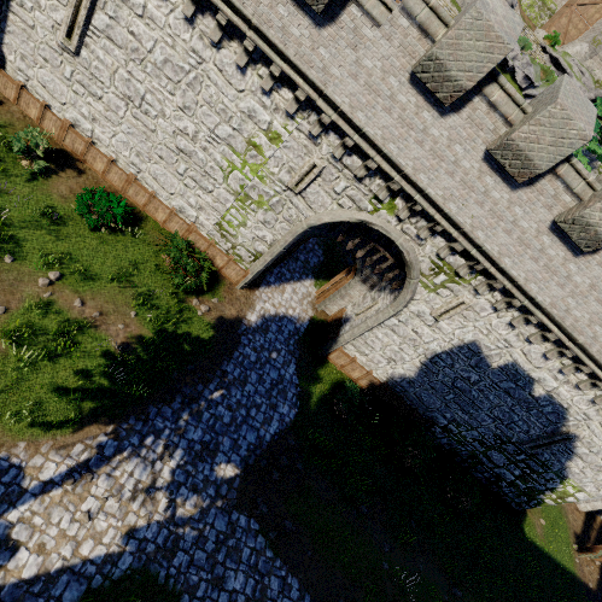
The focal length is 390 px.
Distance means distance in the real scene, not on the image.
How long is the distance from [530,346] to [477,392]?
10.8 feet

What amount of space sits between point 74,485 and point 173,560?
3.21m

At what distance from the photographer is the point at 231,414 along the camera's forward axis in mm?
13526

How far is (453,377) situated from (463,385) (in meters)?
0.66

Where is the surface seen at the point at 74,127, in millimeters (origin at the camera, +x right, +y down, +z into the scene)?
(-8687, -6657, 13597)

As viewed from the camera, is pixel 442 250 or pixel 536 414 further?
pixel 536 414

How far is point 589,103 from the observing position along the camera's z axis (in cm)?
1014

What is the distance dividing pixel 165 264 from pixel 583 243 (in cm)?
1367

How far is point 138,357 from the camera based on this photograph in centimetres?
1219

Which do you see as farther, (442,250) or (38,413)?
(442,250)

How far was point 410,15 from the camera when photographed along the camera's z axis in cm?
915

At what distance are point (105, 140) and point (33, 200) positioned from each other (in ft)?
11.5

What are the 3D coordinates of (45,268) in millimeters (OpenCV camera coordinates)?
(-8046, -1043, 11463)

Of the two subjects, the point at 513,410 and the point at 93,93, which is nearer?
the point at 93,93

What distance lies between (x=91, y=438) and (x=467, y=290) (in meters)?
13.0

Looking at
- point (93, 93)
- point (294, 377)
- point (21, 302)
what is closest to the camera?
point (21, 302)

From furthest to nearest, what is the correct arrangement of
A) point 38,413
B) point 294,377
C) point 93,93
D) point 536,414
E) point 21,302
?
point 536,414 → point 294,377 → point 93,93 → point 21,302 → point 38,413

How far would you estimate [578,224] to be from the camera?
11236mm

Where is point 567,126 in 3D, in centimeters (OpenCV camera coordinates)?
(647, -432, 964)

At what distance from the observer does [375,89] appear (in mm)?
10361

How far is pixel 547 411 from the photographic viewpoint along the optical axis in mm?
17467

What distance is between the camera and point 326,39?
9827 mm

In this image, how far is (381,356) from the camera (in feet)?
57.7
